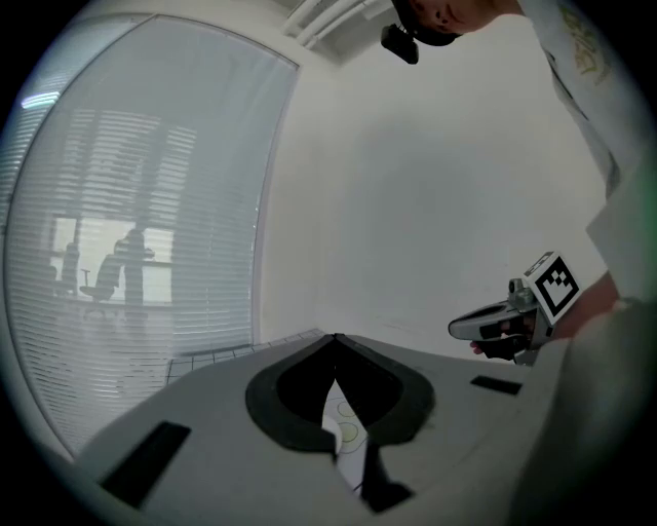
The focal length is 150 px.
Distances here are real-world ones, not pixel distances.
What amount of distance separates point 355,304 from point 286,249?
0.344 metres

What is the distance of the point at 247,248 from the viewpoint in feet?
1.657

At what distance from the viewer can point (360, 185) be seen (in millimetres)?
591

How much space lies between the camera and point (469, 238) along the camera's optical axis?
1.056 feet

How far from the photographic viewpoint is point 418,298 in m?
0.406

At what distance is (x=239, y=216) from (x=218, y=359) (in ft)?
1.561

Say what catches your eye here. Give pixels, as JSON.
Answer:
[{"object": "plate", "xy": [333, 416]}]

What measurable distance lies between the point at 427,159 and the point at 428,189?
0.114 metres

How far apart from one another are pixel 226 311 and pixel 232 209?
349 millimetres

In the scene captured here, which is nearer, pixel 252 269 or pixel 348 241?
pixel 252 269

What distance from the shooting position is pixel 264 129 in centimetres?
50.9

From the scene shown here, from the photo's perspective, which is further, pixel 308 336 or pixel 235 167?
pixel 308 336

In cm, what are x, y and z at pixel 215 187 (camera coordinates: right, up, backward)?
(-37.7, 24.3, -41.5)

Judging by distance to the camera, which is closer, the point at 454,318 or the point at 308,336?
the point at 454,318

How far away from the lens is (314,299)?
0.700 m

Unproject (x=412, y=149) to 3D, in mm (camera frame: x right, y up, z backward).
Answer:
(295, 397, -443)

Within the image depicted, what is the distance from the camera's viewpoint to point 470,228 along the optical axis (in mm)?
321

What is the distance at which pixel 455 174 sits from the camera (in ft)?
1.143
